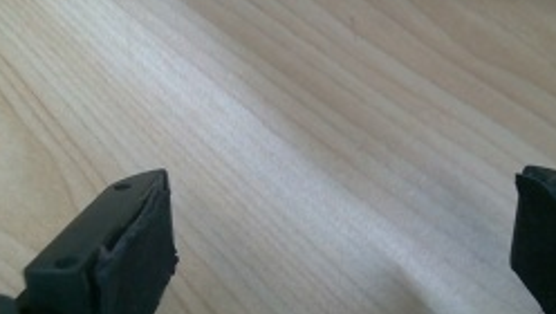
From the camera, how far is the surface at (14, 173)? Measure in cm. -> 12.4 cm
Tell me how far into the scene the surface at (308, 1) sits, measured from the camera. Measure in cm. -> 15.7 cm
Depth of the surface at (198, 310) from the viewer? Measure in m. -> 0.115 m
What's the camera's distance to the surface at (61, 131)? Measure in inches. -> 5.1 in
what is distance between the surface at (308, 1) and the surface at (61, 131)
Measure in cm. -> 8.4 cm
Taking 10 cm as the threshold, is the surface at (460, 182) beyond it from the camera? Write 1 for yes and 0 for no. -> 1
